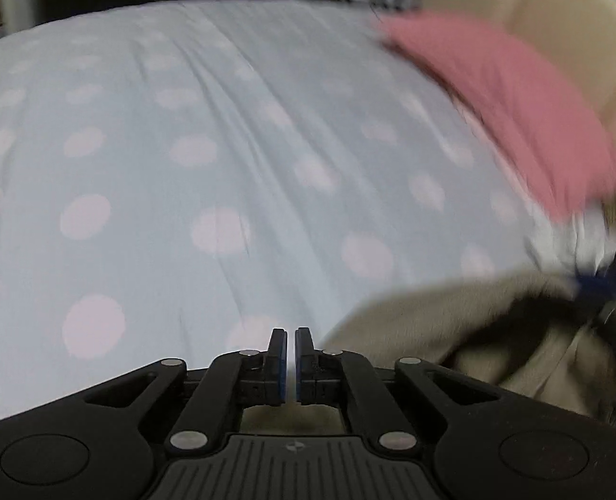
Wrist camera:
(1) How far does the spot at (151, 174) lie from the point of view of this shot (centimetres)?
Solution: I'd estimate 41.4 cm.
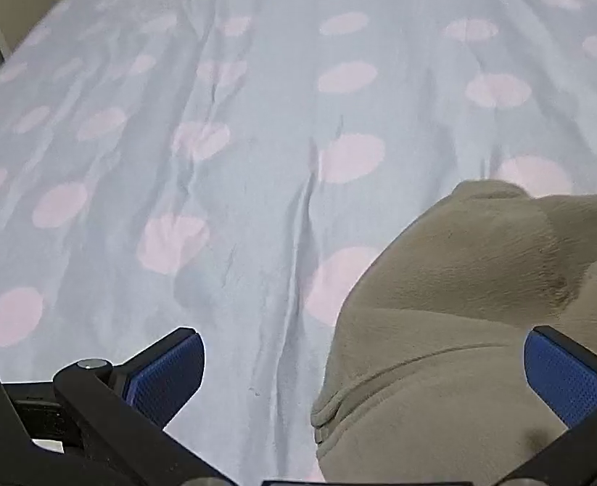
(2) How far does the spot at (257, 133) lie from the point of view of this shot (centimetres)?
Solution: I'd estimate 56.1 cm.
